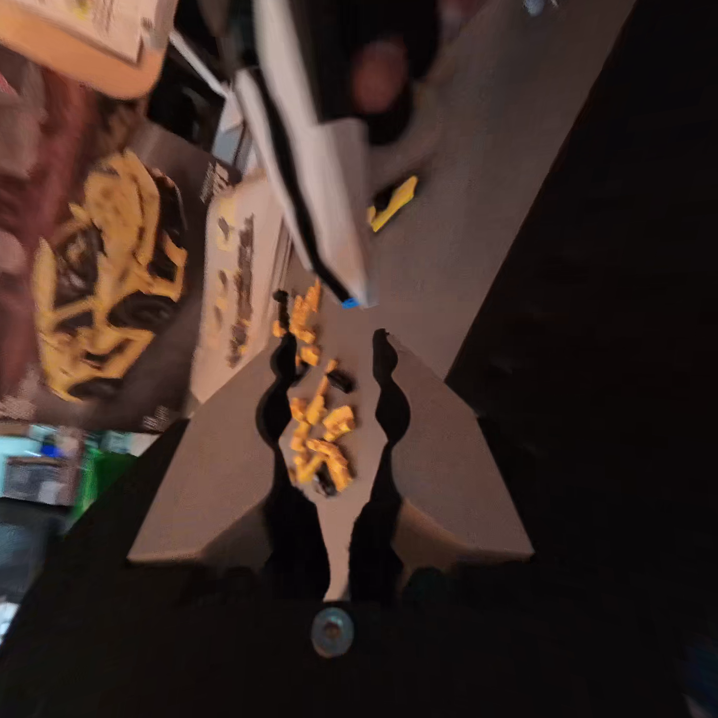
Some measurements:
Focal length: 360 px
(1) If I'm looking through this camera, how far away is point x=46, y=10?
A. 40 cm B. 26 cm
Solution: A. 40 cm
(2) If I'm looking through this camera, how far away is point x=491, y=248?
A. 37 cm B. 76 cm C. 9 cm D. 18 cm
Solution: D. 18 cm
(3) If I'm looking through this camera, how far away is point x=457, y=519?
A. 3 cm B. 7 cm C. 14 cm
Solution: B. 7 cm
(4) If I'm looking through this camera, how far away is point x=534, y=536?
A. 30 cm B. 14 cm C. 3 cm D. 7 cm
Solution: D. 7 cm
